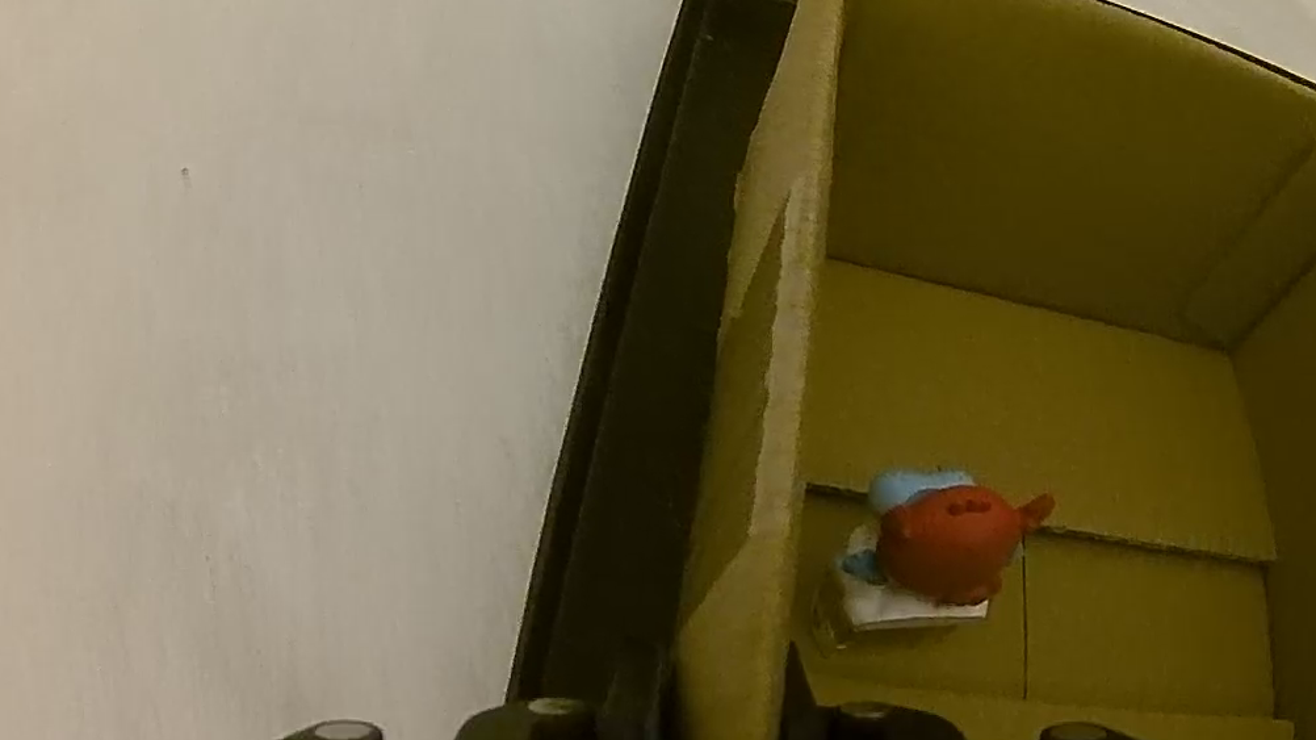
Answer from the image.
Question: will need to grip the red toy at (948, 540), how wide is it
(a) 4.7in
(b) 1.0in
(c) 2.2in
(d) 10.3in
Answer: (b) 1.0in

Question: Identify whichever of the red toy at (948, 540) and the cardboard box at (1043, 238) lies farther from the camera.
(a) the cardboard box
(b) the red toy
Answer: (a) the cardboard box

